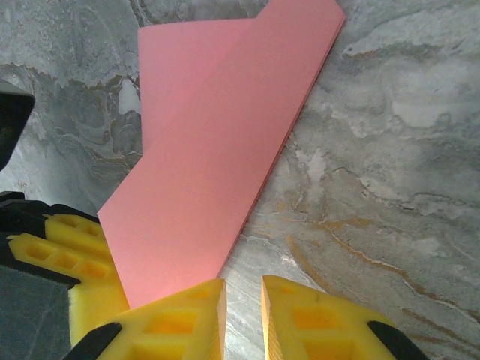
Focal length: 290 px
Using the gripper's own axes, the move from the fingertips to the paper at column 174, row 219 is 30 millimetres to the left, 3 millimetres up and 38 millimetres forward.
